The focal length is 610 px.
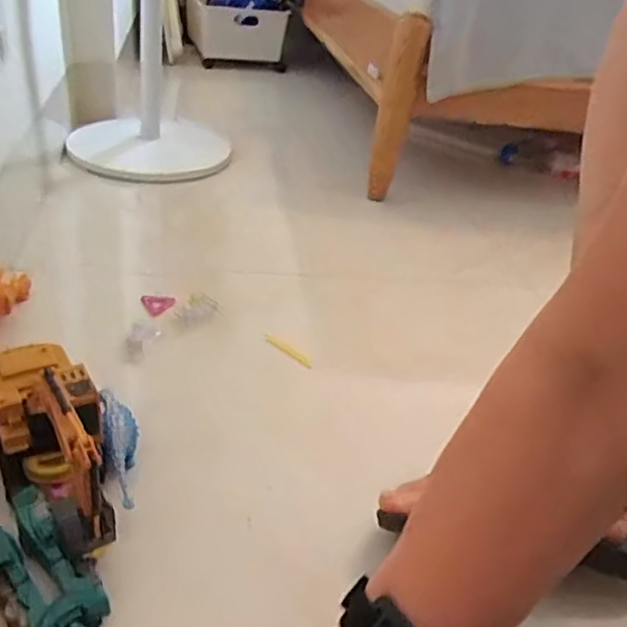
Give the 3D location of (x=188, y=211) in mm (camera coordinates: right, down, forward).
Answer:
(-236, -191, 1135)

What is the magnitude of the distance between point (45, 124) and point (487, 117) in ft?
2.807

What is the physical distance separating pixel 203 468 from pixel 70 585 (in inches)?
6.71

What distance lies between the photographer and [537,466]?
0.287m

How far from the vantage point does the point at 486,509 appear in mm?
294

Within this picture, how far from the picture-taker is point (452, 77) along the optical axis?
1079mm

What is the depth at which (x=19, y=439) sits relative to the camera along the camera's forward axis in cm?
49.7

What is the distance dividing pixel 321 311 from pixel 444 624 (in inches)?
23.42

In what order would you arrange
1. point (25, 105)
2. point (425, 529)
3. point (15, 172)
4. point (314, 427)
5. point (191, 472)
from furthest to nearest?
1. point (25, 105)
2. point (15, 172)
3. point (314, 427)
4. point (191, 472)
5. point (425, 529)

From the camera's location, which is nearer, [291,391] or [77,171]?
[291,391]

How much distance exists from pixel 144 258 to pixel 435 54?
0.609 metres

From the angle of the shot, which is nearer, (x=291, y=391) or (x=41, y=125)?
(x=291, y=391)

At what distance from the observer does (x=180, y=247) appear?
3.627 ft

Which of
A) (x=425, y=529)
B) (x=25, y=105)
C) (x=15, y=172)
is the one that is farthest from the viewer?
(x=25, y=105)

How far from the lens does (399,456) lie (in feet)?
1.971

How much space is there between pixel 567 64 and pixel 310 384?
2.622 ft

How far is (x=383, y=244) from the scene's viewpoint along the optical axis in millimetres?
1102

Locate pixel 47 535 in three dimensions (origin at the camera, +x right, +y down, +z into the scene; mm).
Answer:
(-206, 173, 457)

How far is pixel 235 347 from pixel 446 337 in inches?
11.14

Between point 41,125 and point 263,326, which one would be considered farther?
point 41,125

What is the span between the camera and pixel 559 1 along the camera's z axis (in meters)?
1.097

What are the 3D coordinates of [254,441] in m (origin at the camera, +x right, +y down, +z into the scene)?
(-0.061, 0.132, 0.622)

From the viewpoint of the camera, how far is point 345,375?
0.728 metres
